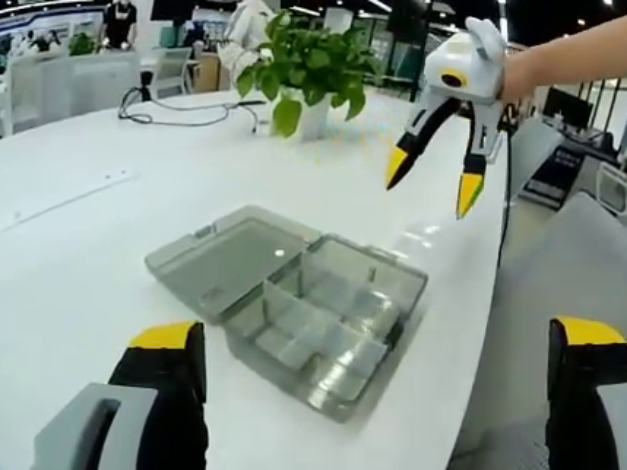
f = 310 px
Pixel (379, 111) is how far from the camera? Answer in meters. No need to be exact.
1.2
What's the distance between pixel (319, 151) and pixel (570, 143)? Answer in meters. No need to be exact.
2.7
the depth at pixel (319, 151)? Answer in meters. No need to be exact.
0.7
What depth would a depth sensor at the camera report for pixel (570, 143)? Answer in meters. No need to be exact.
2.0
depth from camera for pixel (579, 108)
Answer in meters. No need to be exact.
2.1
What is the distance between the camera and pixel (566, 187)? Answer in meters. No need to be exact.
2.1
